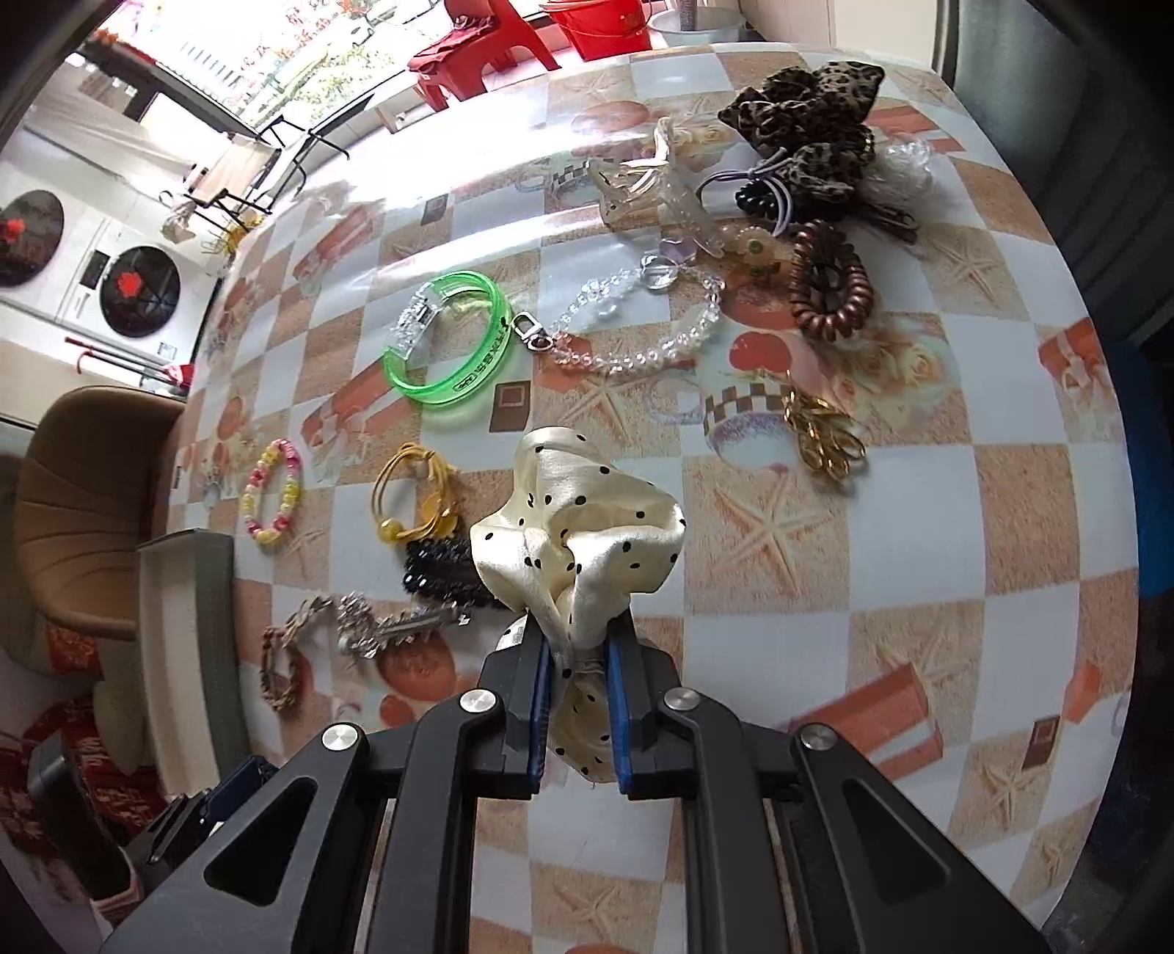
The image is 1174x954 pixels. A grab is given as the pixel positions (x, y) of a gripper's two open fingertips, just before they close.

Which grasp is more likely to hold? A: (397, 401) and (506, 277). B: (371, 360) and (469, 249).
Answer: A

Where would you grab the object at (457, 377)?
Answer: [[398, 403], [502, 275]]

